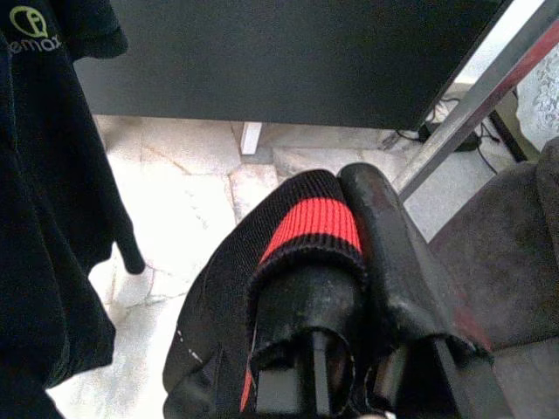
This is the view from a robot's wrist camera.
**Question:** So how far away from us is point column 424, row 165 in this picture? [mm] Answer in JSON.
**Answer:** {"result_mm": 364}

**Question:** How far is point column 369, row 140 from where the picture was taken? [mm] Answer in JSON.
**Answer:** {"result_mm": 1094}

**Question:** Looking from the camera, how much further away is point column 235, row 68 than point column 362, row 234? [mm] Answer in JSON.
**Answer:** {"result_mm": 557}

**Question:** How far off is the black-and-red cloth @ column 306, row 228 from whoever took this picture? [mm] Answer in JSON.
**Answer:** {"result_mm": 61}

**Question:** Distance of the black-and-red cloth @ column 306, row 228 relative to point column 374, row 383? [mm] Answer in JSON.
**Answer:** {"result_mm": 31}

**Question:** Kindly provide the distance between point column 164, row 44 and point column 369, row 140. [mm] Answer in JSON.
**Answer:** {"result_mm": 703}

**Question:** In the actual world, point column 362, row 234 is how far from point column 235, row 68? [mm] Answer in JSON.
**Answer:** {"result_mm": 614}

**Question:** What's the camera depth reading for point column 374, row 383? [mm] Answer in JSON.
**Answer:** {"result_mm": 63}

